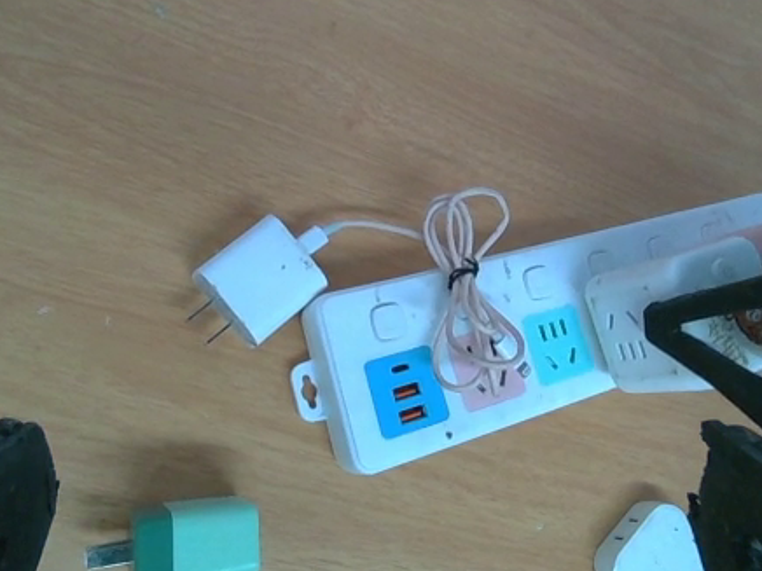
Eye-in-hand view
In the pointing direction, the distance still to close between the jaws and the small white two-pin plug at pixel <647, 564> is 15.6 cm.
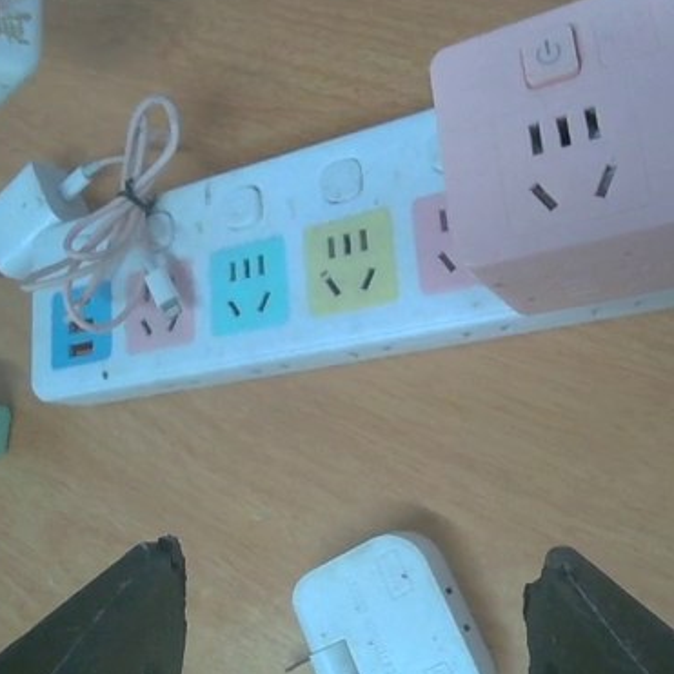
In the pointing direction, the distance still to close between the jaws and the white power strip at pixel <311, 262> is 16.8 cm.
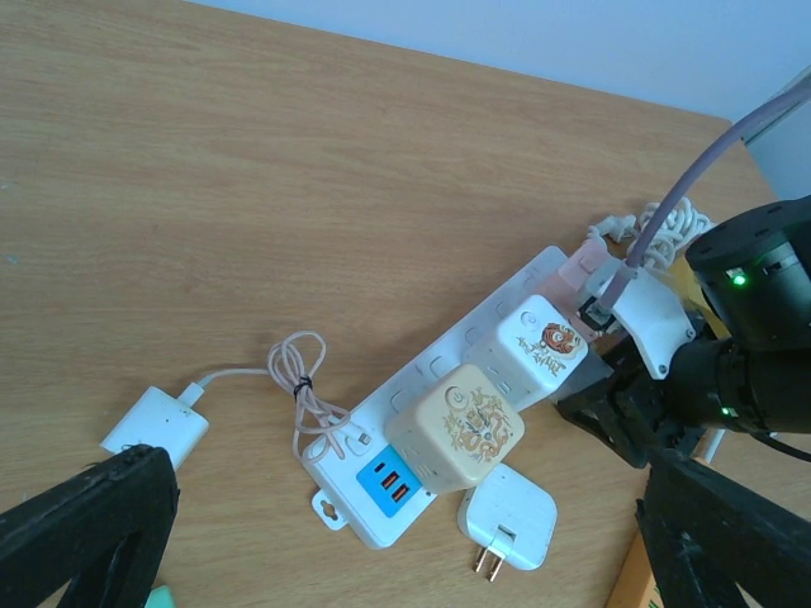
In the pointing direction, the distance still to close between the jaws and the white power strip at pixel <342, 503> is 14.6 cm.
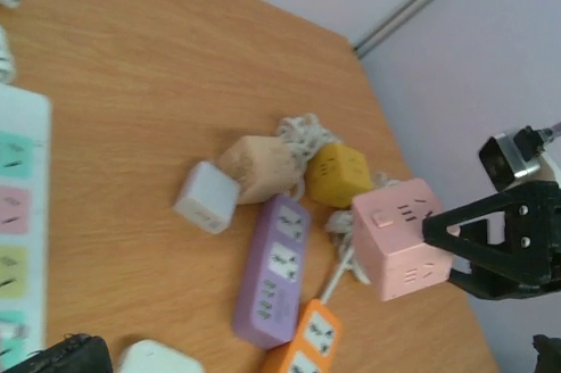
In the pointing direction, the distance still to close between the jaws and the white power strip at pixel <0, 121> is 22.6 cm.
